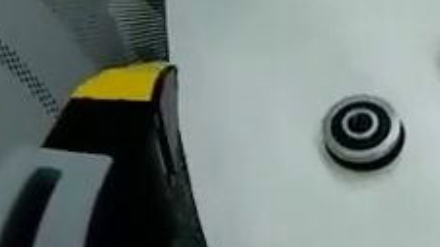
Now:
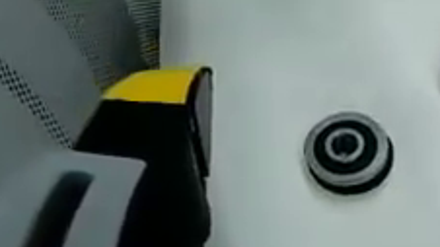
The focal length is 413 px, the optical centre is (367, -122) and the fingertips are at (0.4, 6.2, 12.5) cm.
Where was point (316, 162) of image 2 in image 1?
[333, 140]
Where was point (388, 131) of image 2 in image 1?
[398, 110]
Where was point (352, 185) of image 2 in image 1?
[367, 161]
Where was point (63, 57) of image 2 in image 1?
[69, 53]
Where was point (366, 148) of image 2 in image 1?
[380, 126]
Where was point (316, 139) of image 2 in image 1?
[333, 119]
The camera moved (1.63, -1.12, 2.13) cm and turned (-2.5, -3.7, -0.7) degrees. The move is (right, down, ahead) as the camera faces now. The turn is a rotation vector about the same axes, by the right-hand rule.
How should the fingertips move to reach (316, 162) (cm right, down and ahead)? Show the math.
Same point in image 1: (333, 140)
Lens distortion: too large to triangulate
Depth ≈ 16.2 cm
Right of the camera ≈ -2.4 cm
Down from the camera ≈ 13.6 cm
Offset = (right, down, depth) - fingertips = (-2.4, 13.6, 16.2) - (0.4, 6.2, 12.5) = (-2.8, 7.4, 3.7) cm
If I closed now, would that point be between the fingertips? no
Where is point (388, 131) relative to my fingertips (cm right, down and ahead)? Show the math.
Same point in image 1: (398, 110)
Lens distortion: too large to triangulate
Depth ≈ 19.2 cm
Right of the camera ≈ 1.1 cm
Down from the camera ≈ 13.6 cm
Offset = (right, down, depth) - fingertips = (1.1, 13.6, 19.2) - (0.4, 6.2, 12.5) = (0.7, 7.4, 6.7) cm
If I closed now, would that point be between the fingertips? no
